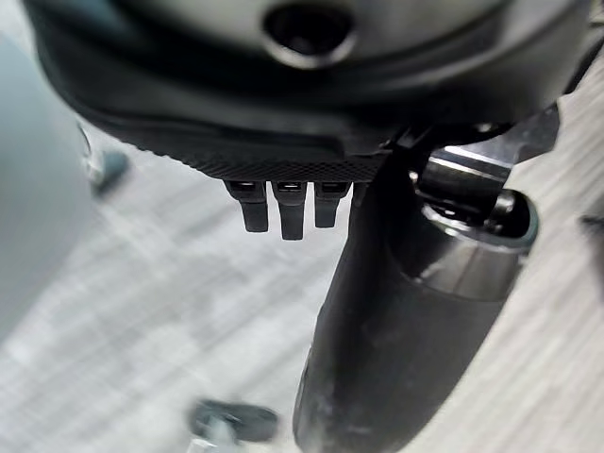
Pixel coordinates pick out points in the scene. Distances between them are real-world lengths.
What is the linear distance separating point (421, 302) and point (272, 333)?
2.055ft

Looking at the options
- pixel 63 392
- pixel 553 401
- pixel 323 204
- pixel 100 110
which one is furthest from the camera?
pixel 553 401

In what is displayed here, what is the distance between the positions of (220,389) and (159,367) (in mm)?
126

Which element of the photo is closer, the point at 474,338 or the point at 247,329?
the point at 474,338

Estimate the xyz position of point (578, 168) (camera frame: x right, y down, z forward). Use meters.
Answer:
(0.964, -0.255, 1.039)

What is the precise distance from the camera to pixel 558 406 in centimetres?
93.2

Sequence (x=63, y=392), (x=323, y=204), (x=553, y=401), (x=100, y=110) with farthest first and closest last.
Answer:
(x=553, y=401), (x=63, y=392), (x=323, y=204), (x=100, y=110)

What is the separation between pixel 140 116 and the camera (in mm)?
54

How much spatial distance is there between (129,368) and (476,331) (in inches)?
26.38

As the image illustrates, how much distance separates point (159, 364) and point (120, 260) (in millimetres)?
221

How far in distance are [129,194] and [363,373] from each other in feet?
2.19

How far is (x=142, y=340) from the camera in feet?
1.85

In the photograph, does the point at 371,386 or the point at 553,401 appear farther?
the point at 553,401

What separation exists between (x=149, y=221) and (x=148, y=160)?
0.13m

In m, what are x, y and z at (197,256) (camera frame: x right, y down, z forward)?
(-0.250, 0.039, 0.608)

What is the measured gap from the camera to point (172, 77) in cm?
4.8

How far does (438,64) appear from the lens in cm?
4.5

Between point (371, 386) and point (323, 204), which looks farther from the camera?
point (323, 204)

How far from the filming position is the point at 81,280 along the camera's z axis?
0.55m

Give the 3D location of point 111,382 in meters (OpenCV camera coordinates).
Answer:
(-0.385, 0.274, 0.542)

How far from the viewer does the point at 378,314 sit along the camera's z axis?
63 mm

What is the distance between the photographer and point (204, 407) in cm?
57.9

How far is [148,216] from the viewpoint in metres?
0.59
